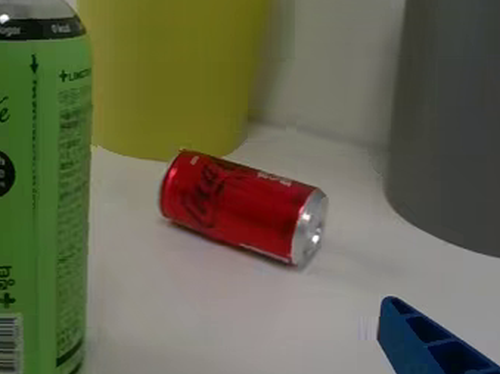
the can, width
Tell me briefly.
=> Maybe 0.052 metres.
What's the as-the-crow-flies distance from the can at pixel column 216, row 199 to the gray bin at pixel column 456, row 120? Tell me briefly.
=> Roughly 0.176 metres in a straight line.
The length of the can is what? Tell me briefly.
=> Looks like 0.113 metres.
